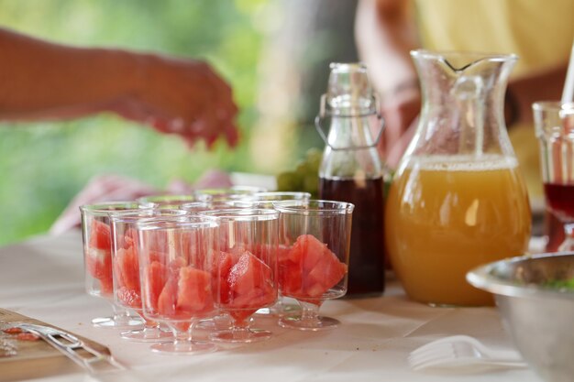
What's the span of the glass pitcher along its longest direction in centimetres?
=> 22.9 centimetres
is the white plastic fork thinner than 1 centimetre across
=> Nope
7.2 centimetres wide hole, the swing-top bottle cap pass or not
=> Yep
